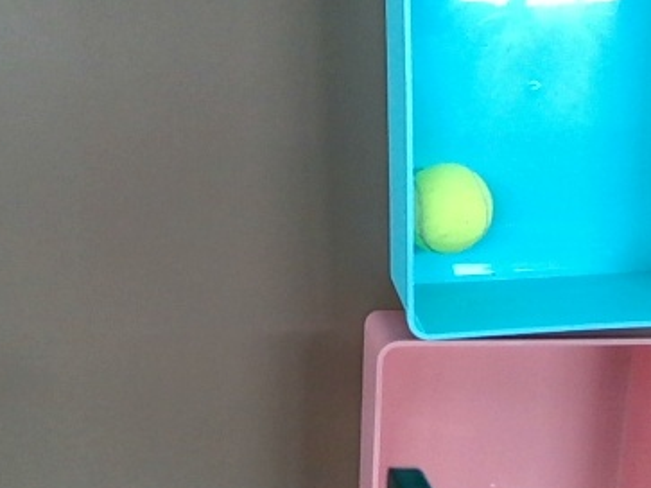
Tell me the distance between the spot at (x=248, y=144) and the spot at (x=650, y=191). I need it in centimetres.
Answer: 31.6
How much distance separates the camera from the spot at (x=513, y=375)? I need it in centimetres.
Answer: 59.2
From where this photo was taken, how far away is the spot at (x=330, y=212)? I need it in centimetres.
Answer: 54.8
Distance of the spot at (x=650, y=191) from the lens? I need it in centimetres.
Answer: 57.6
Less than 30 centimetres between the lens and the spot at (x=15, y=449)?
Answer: no
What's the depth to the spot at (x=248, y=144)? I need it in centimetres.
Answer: 52.9
